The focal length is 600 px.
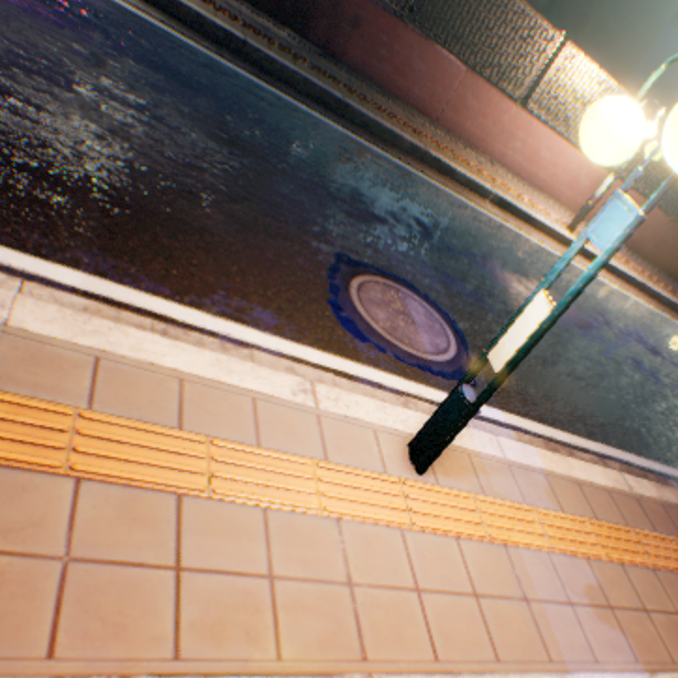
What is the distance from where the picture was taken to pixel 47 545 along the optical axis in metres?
1.99

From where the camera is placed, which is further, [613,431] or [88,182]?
[613,431]

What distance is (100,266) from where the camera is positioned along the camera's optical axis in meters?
3.63

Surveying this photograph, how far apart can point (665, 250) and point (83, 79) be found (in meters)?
12.5

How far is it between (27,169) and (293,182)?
255 centimetres

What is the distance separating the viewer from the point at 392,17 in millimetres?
10082

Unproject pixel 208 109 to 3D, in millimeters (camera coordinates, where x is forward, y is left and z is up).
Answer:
(6395, 1168, 2116)

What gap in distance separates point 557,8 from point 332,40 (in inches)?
667

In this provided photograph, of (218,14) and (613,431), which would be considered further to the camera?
(218,14)

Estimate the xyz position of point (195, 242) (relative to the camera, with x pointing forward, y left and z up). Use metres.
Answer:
(4.34, 0.91, 0.60)

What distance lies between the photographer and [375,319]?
481cm

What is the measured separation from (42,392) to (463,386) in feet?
6.03

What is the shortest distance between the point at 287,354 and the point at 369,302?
4.41 ft

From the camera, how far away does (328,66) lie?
9.90 metres

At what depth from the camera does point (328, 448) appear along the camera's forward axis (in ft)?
9.82

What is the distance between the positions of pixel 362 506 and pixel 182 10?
7.11m

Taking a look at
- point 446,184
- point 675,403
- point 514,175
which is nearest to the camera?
point 675,403

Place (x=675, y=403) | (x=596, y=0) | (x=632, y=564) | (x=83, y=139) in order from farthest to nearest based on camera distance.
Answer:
(x=596, y=0)
(x=675, y=403)
(x=83, y=139)
(x=632, y=564)

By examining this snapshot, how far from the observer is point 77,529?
6.82 feet

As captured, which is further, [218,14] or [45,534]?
[218,14]

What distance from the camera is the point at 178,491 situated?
238 centimetres

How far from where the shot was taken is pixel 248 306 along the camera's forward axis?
13.3 feet

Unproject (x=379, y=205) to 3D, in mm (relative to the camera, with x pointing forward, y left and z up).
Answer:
(6979, -500, 1435)
